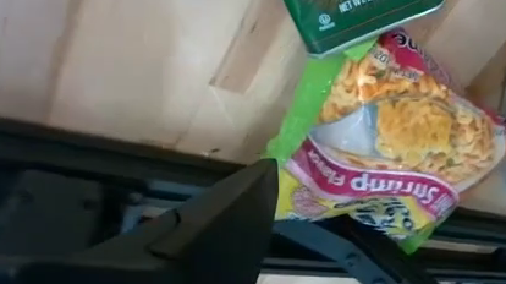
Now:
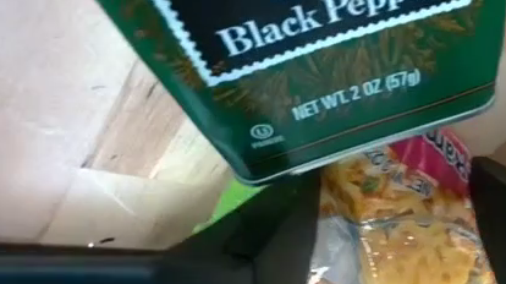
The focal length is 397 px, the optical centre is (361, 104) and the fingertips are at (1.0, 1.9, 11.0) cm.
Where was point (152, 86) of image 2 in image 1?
[254, 25]
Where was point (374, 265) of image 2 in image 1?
[387, 126]
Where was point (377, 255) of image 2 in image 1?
[388, 120]
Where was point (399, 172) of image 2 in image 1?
[396, 68]
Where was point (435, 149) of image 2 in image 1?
[417, 54]
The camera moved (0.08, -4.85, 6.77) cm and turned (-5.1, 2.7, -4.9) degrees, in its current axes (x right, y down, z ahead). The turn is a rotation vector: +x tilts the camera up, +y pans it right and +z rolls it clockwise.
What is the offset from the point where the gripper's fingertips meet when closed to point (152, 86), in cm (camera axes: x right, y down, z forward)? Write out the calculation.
In image 1: (254, 25)
Lens distortion: small
Corrected for the turn = (254, 25) rotated by (5.1, -2.7, 4.9) degrees = (240, -24)
Shift in y = -24 - 86 = -110 px
Pixels from centre = -24 - 104 = -128 px
Depth = (focal length * move down - pixels from centre * move ahead) / shift = (397 * (-4.85) - (-128) * 6.77) / (-110) = (-1925.45 - (-866.56)) / (-110) = -1058.89 / (-110) = 9.6 cm
Right of the camera = (x - centre x) * depth / focal length = (152 - 361) * 9.6 / 397 = -5.1 cm
Down from the camera = (y - centre y) * depth / focal length = (86 - 104) * 9.6 / 397 = -0.4 cm
From the fingertips = (right, down, depth) - fingertips = (-5.1, -0.4, 9.6) - (1.0, 1.9, 11.0) = (-6.1, -2.3, -1.4) cm
Between the fingers? no
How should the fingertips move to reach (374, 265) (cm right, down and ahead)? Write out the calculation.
In image 1: (387, 126)
Lens distortion: small
Corrected for the turn = (387, 126) rotated by (5.1, -2.7, 4.9) degrees = (368, 92)
Shift in y = 92 - 265 = -173 px
Pixels from centre = 92 - 104 = -12 px
Depth = (focal length * move down - pixels from centre * move ahead) / shift = (397 * (-4.85) - (-12) * 6.77) / (-173) = (-1925.45 - (-81.24)) / (-173) = -1844.21 / (-173) = 10.7 cm
Right of the camera = (x - centre x) * depth / focal length = (374 - 361) * 10.7 / 397 = 0.4 cm
Down from the camera = (y - centre y) * depth / focal length = (265 - 104) * 10.7 / 397 = 4.3 cm
From the fingertips = (right, down, depth) - fingertips = (0.4, 4.3, 10.7) - (1.0, 1.9, 11.0) = (-0.6, 2.4, -0.3) cm
Between the fingers? no
